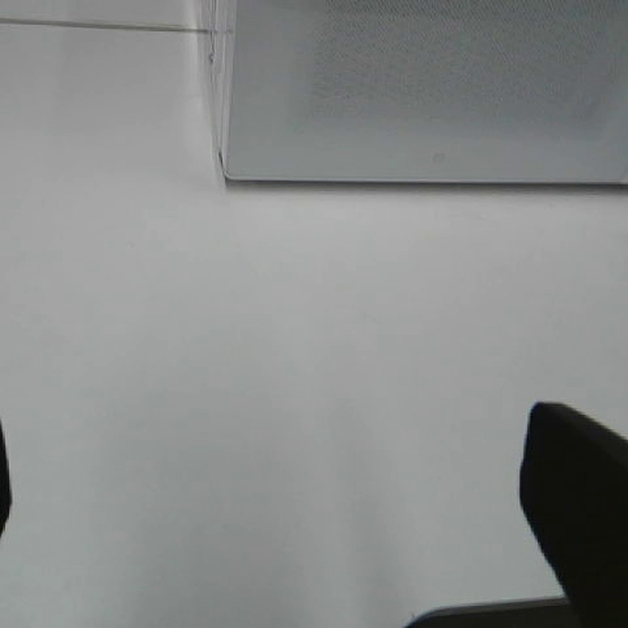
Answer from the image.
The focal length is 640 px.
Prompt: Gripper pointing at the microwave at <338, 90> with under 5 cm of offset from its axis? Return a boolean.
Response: false

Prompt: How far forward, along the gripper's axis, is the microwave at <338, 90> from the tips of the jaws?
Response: 35.4 cm

